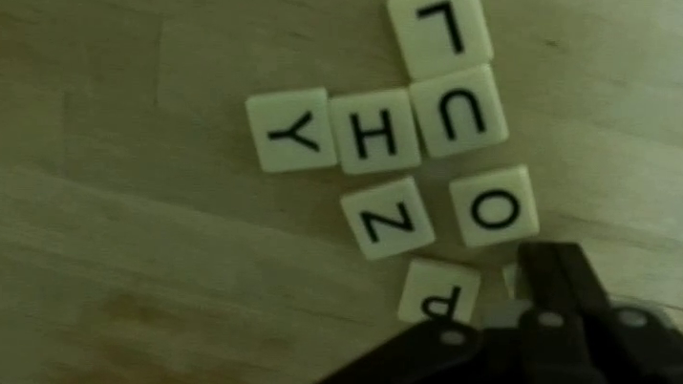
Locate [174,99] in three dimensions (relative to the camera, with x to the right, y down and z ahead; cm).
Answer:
(-3.8, -2.1, 17.0)

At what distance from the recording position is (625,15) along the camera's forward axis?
144 millimetres

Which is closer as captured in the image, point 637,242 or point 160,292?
point 637,242

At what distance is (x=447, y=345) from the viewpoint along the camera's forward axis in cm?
11.5

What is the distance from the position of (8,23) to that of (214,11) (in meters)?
0.048

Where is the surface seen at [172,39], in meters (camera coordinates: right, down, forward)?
(-0.037, -0.034, 0.163)

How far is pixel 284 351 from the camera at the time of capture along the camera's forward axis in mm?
198

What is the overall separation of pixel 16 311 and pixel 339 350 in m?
0.091

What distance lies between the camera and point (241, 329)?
197 millimetres

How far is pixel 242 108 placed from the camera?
0.168 metres

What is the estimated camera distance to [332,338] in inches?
7.60

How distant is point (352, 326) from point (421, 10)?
0.287 feet

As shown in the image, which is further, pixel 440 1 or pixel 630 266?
pixel 630 266

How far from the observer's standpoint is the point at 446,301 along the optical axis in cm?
17.7

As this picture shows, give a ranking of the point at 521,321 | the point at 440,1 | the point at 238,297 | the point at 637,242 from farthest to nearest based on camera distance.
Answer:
the point at 238,297 > the point at 637,242 > the point at 440,1 > the point at 521,321

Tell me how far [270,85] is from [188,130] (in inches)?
0.94

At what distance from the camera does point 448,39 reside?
0.148 metres

